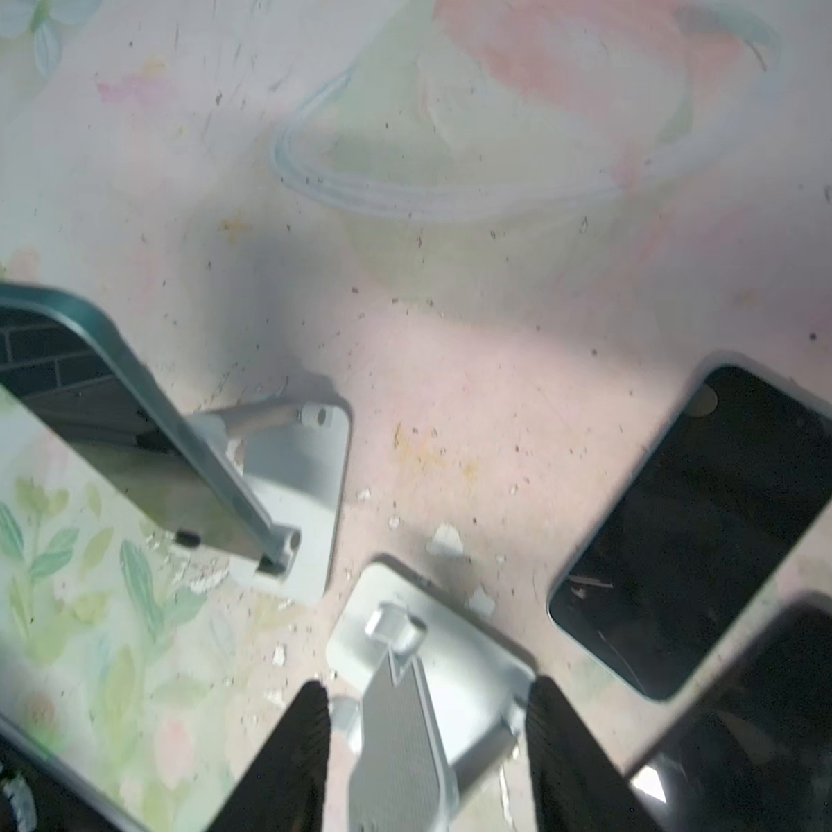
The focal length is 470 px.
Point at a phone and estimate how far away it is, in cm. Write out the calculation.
Location: (749, 463)
Edge pixels: (597, 657), (797, 400)
Apparent span = √((797 - 597)² + (657 - 400)²) = 326 px
True span ≈ 14.5 cm
Depth = focal length × true span / apparent span = 470 × 14.5 / 326 = 20.9 cm
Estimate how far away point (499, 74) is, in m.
0.263
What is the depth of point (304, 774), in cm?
7.4
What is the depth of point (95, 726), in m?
0.328
